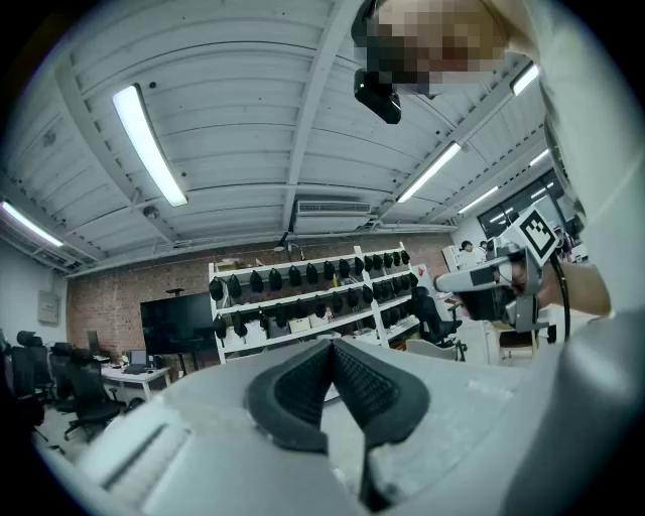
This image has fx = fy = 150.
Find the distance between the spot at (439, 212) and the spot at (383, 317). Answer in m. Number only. 3.3
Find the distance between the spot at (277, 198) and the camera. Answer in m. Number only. 2.0
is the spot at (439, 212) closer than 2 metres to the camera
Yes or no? no
